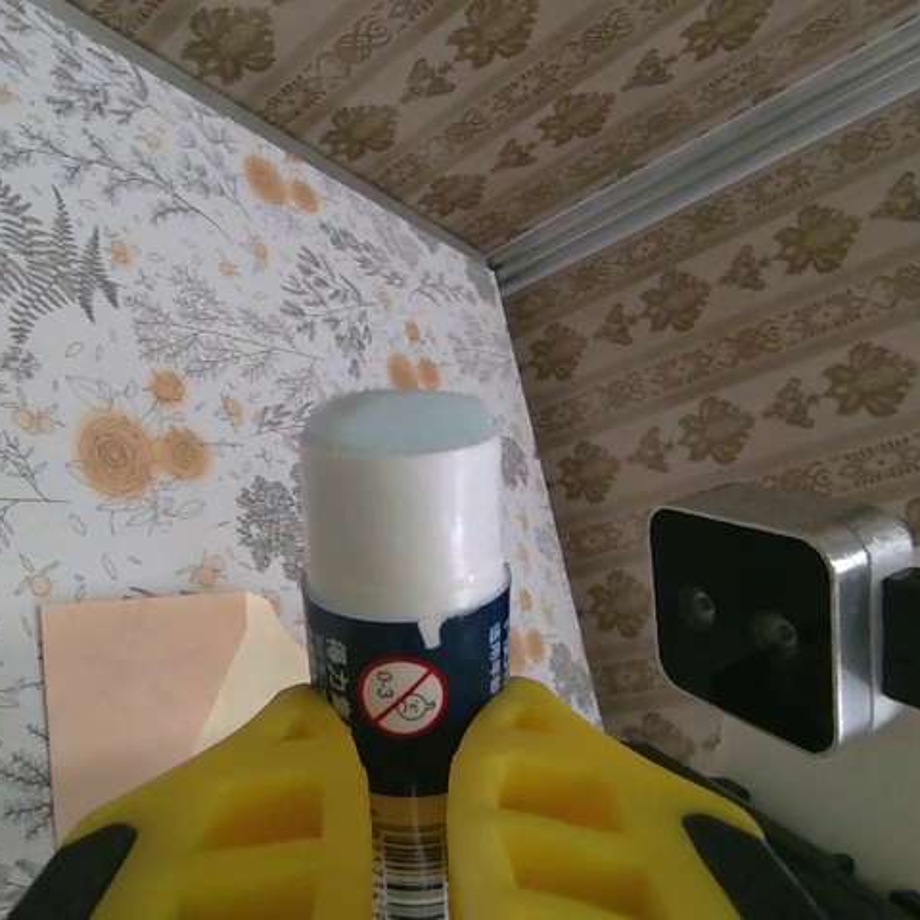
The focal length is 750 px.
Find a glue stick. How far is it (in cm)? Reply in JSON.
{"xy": [407, 593], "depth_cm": 7.8}
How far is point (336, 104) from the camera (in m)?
0.603
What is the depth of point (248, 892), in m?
0.058
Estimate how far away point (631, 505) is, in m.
0.763
